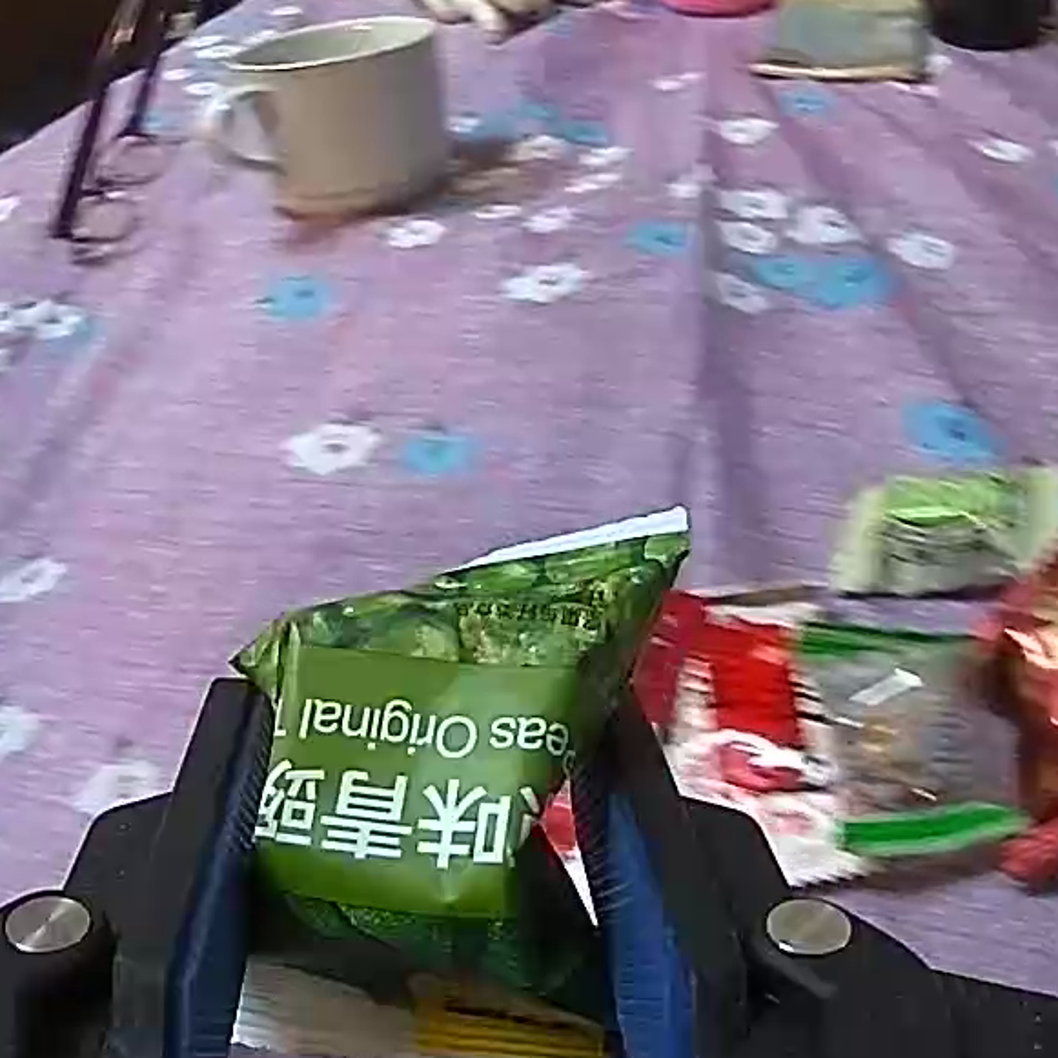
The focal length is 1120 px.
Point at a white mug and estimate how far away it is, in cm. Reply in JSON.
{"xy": [343, 102], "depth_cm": 40.2}
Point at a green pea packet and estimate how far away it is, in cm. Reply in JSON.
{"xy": [434, 711], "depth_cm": 9.9}
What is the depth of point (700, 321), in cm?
32.1
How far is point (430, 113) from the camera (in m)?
0.421
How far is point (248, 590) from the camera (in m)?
0.280
